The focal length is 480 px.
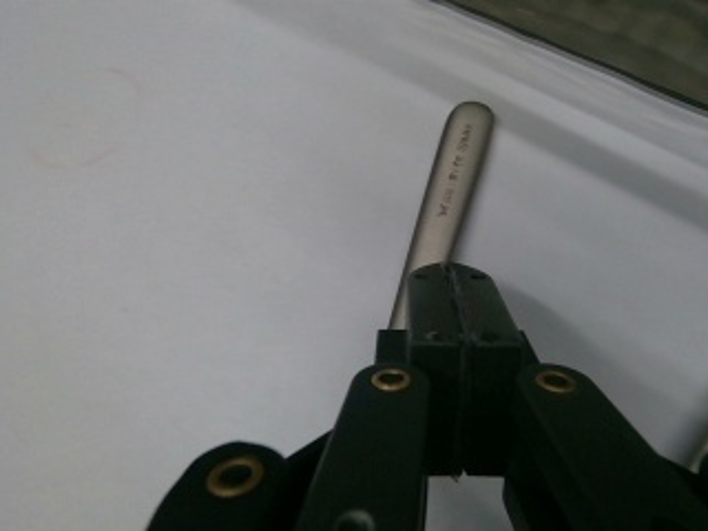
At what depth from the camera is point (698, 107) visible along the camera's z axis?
117 mm

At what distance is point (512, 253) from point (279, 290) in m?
0.059

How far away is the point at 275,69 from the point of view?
154 mm

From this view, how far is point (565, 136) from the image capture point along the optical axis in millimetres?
124

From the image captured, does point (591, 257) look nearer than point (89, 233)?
Yes

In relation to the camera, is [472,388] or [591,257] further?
[591,257]

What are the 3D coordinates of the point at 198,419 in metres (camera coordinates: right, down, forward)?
(-0.037, 0.037, 0.118)

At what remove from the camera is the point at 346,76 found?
147 mm

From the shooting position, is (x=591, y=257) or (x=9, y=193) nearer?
(x=591, y=257)

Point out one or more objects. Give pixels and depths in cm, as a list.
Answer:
- fork (454, 180): 12.6 cm

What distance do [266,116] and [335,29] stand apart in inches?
1.47

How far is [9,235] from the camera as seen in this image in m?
0.152

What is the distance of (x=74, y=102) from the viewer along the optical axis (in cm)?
16.8

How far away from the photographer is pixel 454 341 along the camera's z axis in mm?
73

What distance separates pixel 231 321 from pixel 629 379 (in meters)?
0.095

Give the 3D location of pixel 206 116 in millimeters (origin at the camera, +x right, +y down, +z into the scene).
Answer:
(-45, -46, 153)

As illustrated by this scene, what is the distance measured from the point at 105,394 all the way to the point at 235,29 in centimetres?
12.0

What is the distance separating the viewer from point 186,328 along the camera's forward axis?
127 millimetres
